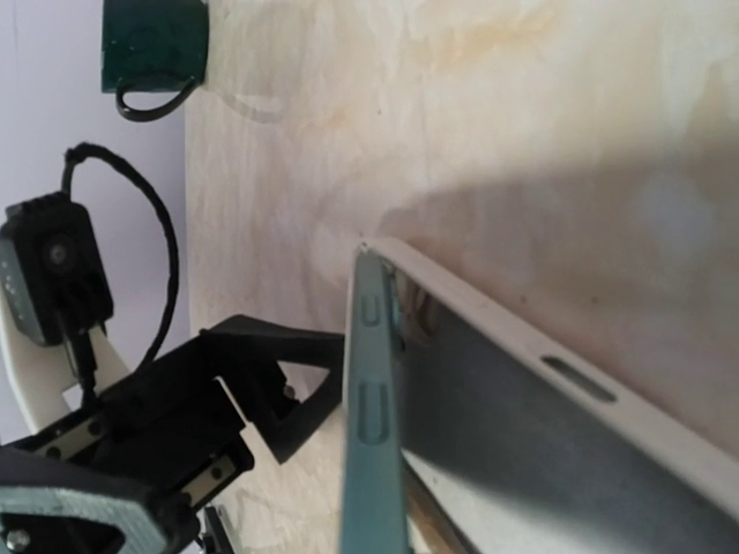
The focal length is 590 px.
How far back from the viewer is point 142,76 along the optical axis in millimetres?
447

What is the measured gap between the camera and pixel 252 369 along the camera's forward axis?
0.797ft

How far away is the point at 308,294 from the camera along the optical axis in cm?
27.0

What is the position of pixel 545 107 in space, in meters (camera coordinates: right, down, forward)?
(0.040, -0.037, 0.124)

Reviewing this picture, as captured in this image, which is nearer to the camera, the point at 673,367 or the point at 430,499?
the point at 673,367

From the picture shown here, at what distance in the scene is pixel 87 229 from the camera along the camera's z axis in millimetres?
211

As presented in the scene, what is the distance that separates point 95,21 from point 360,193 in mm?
514

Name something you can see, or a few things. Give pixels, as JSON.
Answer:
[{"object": "white case wall", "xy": [542, 369]}]

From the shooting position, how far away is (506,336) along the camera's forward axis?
0.417ft

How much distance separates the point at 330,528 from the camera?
10.46 inches

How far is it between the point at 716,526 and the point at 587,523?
3.2 cm

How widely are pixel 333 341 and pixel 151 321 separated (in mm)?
498

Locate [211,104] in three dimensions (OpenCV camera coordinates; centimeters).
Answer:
(-12.2, -13.9, 45.4)

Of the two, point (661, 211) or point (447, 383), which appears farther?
point (447, 383)

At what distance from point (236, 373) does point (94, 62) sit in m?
0.484

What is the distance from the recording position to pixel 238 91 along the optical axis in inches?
14.62

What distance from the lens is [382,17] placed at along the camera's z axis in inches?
7.40

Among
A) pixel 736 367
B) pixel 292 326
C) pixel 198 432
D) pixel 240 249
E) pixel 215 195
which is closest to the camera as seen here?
pixel 736 367
